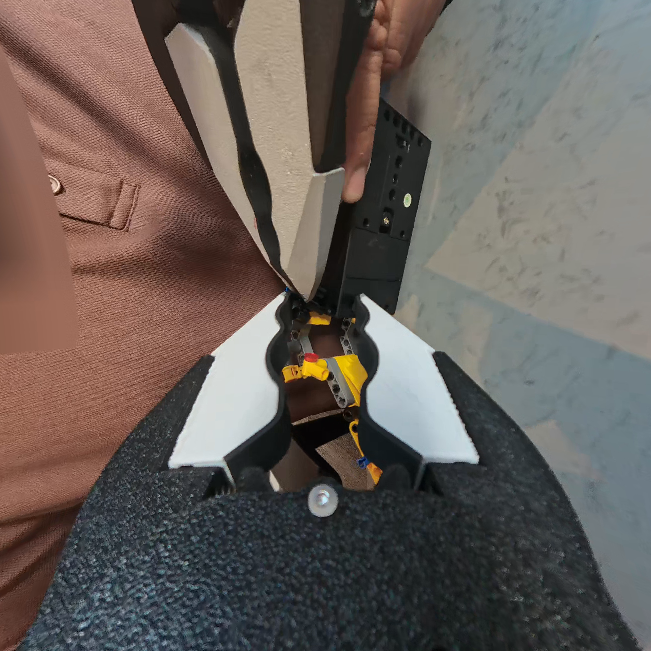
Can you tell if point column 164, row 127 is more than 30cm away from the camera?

No.

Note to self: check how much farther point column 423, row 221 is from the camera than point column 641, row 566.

7.4cm.

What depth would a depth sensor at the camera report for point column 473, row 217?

13.9cm.

